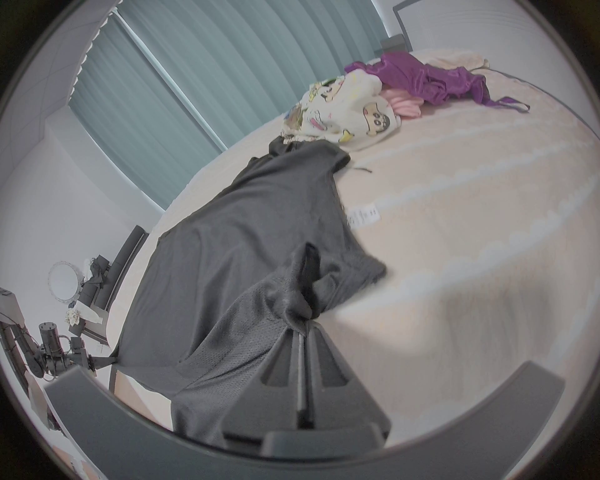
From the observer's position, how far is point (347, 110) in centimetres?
16.1

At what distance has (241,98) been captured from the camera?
1099 mm

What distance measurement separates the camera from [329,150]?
0.198 m

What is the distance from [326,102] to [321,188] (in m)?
0.168

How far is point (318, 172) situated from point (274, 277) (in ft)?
0.457

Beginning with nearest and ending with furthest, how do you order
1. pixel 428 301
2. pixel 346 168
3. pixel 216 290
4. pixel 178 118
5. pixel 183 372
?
pixel 428 301, pixel 183 372, pixel 216 290, pixel 346 168, pixel 178 118

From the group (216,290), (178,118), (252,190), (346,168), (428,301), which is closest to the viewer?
(428,301)

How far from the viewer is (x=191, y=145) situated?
1.386 meters

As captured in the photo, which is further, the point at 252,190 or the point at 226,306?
the point at 252,190

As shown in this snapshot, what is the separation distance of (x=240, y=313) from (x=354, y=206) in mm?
137

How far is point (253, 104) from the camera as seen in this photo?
3.759ft

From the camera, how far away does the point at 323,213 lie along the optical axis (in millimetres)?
155

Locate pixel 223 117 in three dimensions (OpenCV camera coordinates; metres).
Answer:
(-0.724, -1.154, 1.217)

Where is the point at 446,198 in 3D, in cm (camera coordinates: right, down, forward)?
(12.0, -3.5, 10.3)

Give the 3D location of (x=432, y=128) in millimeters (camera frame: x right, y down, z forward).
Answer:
(183, -154, 157)

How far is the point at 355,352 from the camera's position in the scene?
0.081 m

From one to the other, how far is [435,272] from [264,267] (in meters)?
0.138

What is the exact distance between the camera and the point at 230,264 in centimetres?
18.1

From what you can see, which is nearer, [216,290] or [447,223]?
[447,223]

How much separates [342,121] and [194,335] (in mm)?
288

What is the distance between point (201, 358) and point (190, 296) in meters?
0.103

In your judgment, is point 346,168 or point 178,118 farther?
point 178,118

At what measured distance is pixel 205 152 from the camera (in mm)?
1471
